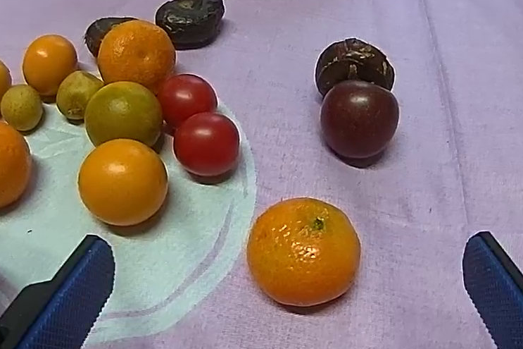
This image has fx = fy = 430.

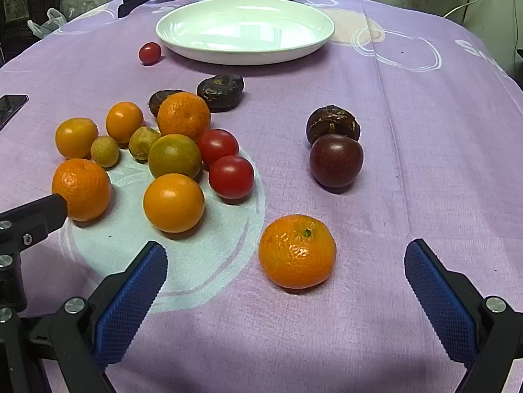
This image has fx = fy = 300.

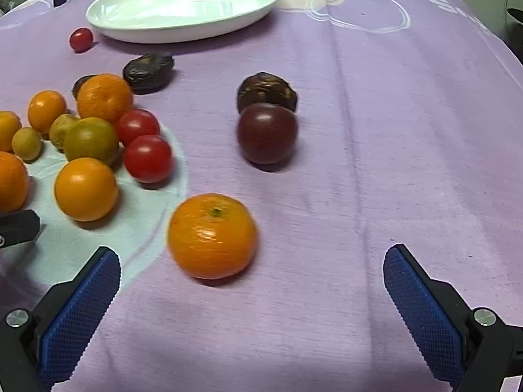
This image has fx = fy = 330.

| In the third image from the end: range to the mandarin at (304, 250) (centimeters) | 14.7 |
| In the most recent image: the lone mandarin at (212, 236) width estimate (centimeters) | 4.3 |
